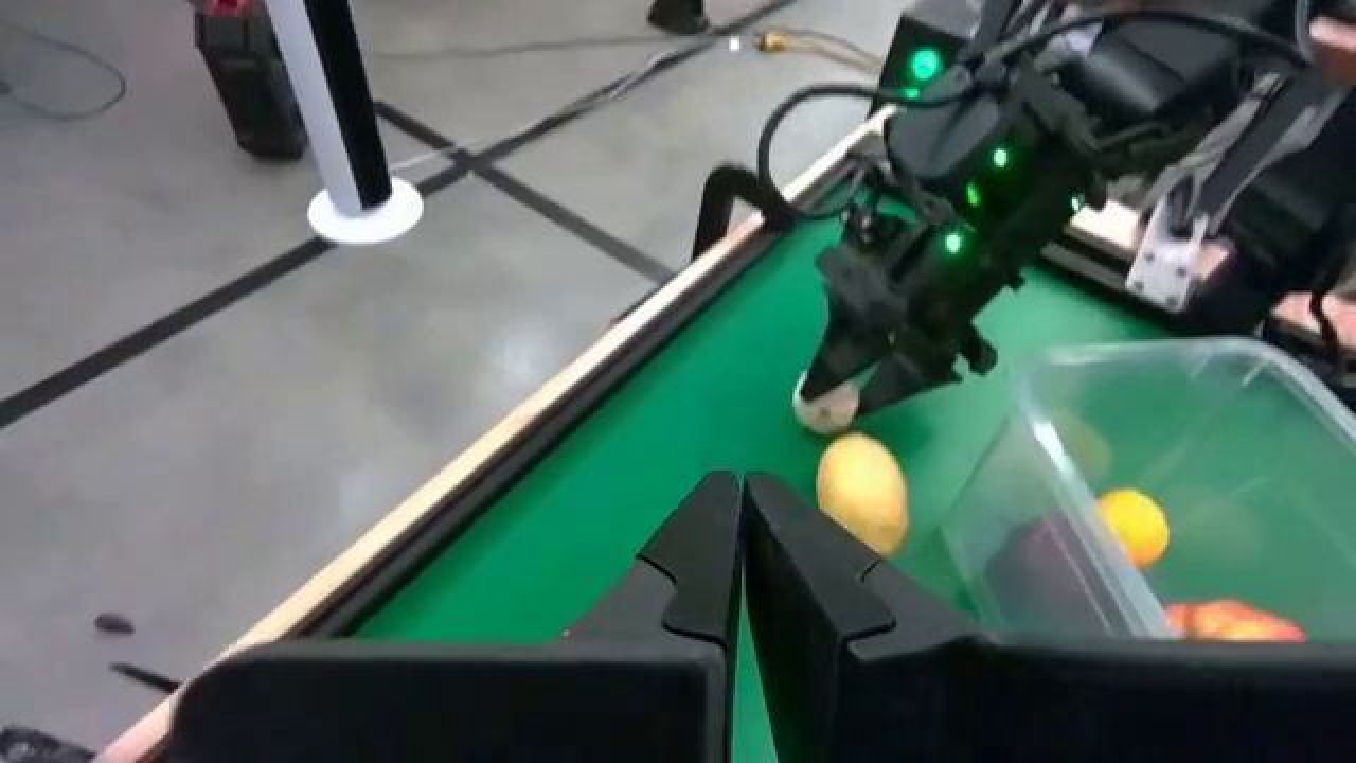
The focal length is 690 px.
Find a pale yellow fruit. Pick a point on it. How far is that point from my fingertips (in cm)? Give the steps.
Where the fingertips would meet: at (746, 507), depth ≈ 11.0 cm
Pale yellow fruit: at (859, 480), depth ≈ 42.1 cm
Ahead = object depth − fingertip depth = 42.1 − 11.0 = 31.1 cm
Right of the fingertips ≈ 9.8 cm
Down from the fingertips ≈ 3.8 cm
Distance = √(ahead² + right² + down²) = √(31.1² + 9.8² + 3.8²) = 32.8 cm
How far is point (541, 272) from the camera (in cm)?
182.2
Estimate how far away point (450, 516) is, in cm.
42.0
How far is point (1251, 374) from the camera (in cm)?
39.5
